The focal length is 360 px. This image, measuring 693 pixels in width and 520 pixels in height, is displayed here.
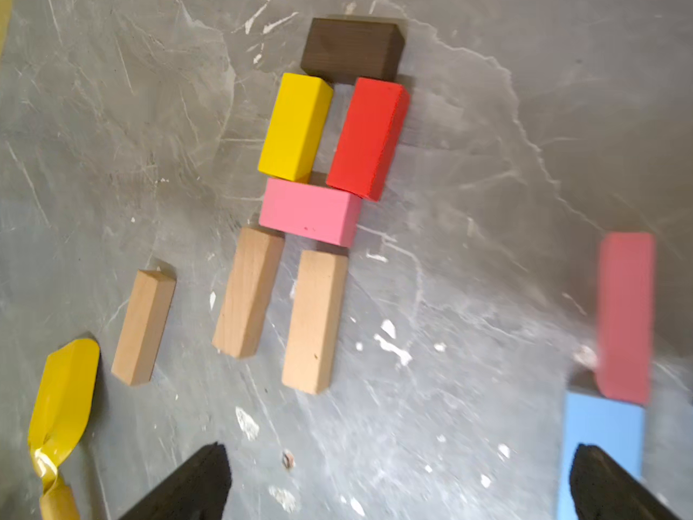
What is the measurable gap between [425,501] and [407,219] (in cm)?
14.0

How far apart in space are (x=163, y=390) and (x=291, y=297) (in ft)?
0.425

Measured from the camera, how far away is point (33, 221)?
0.389m

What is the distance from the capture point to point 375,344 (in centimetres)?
20.8

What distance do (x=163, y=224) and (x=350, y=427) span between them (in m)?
0.204

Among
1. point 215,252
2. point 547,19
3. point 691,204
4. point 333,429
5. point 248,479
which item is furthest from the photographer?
point 215,252

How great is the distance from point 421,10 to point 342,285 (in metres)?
0.158

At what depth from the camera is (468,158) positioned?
190mm

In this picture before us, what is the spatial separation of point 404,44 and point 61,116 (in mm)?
345

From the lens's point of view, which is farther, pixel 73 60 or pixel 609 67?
pixel 73 60

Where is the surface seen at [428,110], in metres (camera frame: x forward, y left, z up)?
(0.203, -0.047, 0.079)

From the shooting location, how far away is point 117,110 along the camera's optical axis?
34.0cm

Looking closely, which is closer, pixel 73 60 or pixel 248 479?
pixel 248 479

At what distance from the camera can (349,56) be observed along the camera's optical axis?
21.3 centimetres

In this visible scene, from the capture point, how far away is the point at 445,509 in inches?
7.18

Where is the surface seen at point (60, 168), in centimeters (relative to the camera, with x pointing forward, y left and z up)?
(37.5, 26.3, 8.0)

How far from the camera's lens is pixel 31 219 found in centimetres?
39.2

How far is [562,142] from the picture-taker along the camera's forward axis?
0.167 metres

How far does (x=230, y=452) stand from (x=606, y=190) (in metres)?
0.264

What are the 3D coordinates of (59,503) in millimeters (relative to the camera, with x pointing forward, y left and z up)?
(291, 204, -163)

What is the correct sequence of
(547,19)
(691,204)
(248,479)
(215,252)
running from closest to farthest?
(691,204) < (547,19) < (248,479) < (215,252)

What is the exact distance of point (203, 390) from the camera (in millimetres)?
269

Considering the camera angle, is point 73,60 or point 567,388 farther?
point 73,60
